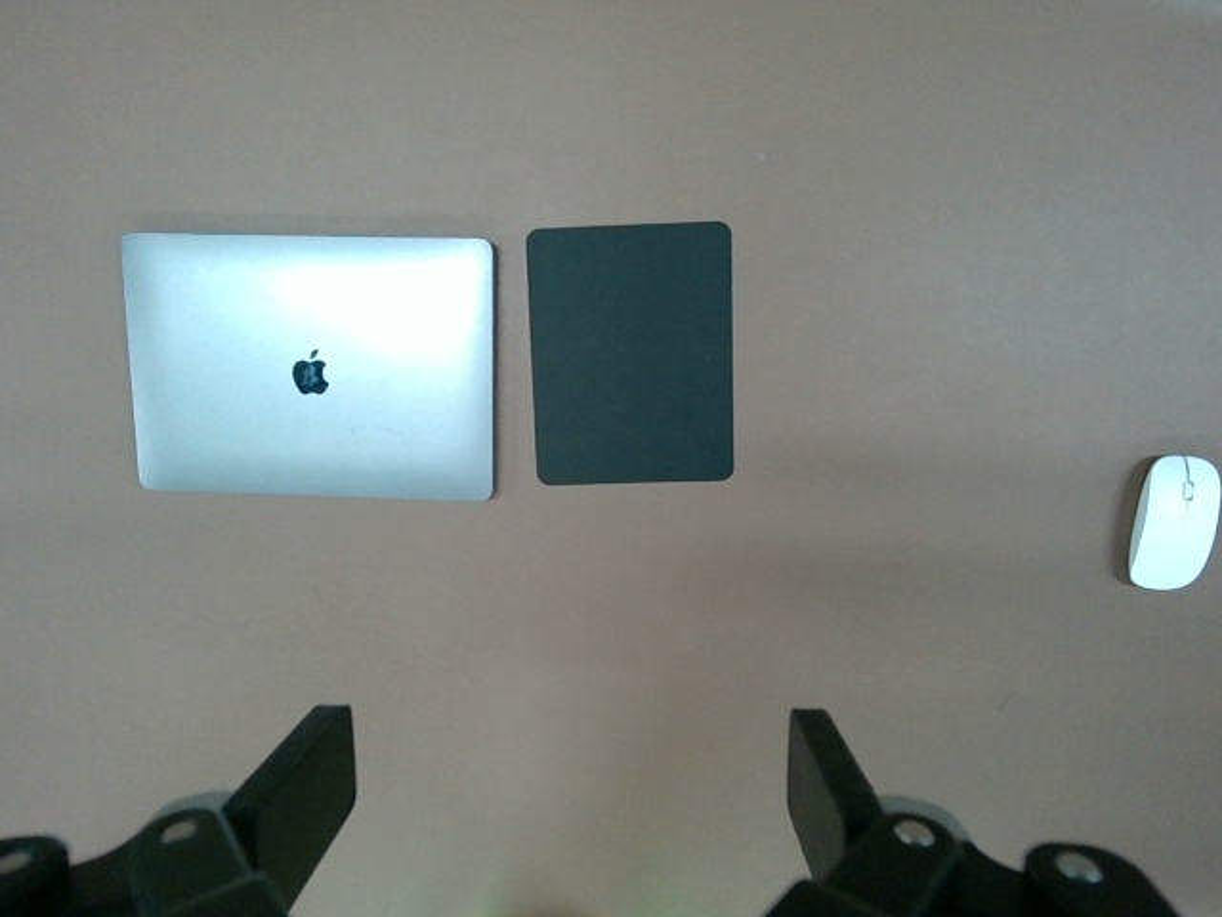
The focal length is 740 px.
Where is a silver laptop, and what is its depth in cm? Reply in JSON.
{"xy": [302, 363], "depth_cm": 60.7}
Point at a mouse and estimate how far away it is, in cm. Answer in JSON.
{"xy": [1180, 495], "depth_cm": 58.6}
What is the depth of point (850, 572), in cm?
62.8
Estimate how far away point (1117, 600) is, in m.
0.63
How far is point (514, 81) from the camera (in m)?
0.57
